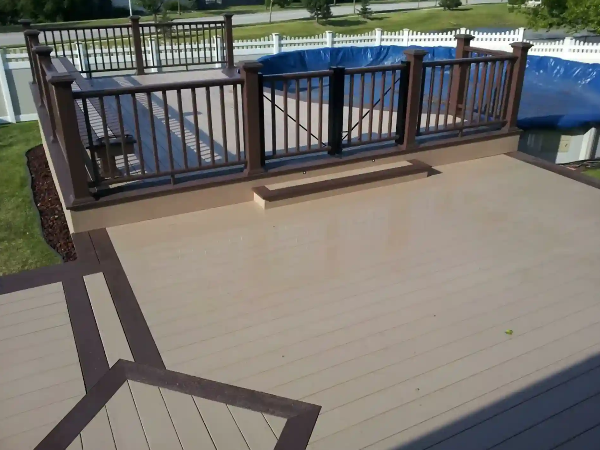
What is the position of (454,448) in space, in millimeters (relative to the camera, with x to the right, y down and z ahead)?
(626, 908, 2158)

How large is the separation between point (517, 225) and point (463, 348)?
1.71 m

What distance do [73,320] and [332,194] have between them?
2371 millimetres

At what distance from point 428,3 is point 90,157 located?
33912mm

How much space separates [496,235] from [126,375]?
9.00ft

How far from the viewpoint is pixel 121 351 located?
2715 millimetres

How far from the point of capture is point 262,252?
3687 millimetres

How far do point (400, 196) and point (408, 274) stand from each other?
4.31ft

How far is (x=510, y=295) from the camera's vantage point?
10.5 ft

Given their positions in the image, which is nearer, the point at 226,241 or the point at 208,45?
the point at 226,241

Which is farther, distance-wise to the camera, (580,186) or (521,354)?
(580,186)

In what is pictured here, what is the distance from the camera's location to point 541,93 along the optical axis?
10352 millimetres

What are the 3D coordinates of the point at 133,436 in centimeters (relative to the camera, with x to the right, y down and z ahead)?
(-70, 88, 222)

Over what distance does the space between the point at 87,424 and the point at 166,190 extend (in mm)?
2113

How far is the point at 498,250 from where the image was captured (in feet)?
12.1

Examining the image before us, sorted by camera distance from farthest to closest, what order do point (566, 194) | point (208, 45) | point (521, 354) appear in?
point (208, 45) → point (566, 194) → point (521, 354)

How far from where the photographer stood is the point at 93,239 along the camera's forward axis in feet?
12.4

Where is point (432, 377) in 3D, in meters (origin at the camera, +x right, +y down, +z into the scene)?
(0.63, 0.73, 2.55)

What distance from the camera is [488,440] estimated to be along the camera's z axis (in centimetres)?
219

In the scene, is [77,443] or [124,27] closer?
[77,443]

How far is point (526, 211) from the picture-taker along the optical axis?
4.32 metres

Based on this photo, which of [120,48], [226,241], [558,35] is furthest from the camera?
[558,35]

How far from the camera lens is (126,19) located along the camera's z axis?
23.0m
